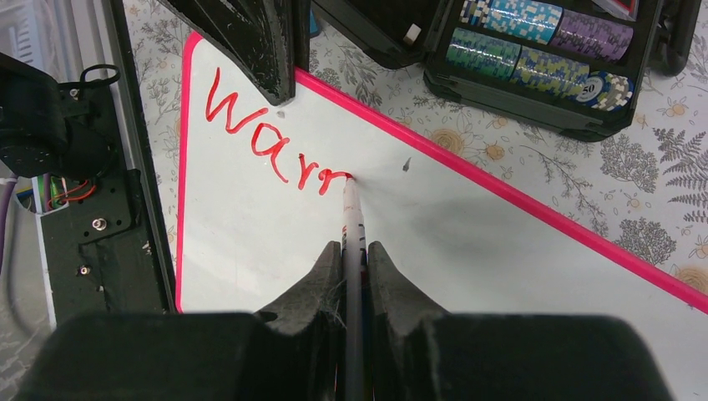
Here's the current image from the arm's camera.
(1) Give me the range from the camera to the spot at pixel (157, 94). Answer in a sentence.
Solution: It's 44.8 centimetres away.
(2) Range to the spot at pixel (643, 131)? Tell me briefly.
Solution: Roughly 39.7 centimetres.
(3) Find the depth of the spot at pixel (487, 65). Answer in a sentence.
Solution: I'd say 36.1 centimetres.
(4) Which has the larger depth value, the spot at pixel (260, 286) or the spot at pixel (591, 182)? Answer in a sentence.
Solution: The spot at pixel (591, 182) lies farther out.
